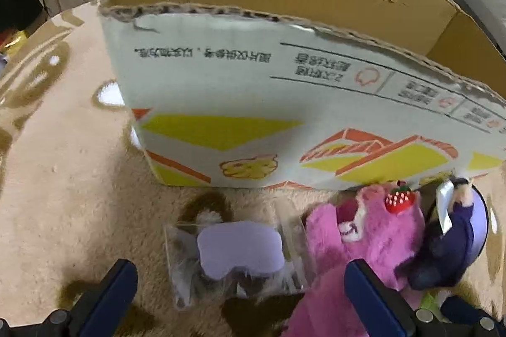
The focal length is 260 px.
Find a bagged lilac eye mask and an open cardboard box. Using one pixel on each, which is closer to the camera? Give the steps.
Bagged lilac eye mask: at (237, 255), depth ≈ 11.4 cm
Open cardboard box: at (286, 104), depth ≈ 7.9 cm
Compare the depths: 7.9 < 11.4
Closer to the camera: open cardboard box
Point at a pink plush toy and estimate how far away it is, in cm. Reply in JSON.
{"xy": [326, 306], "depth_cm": 10.7}
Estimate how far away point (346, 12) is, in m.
0.163
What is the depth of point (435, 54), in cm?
17.4
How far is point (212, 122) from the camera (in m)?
0.089
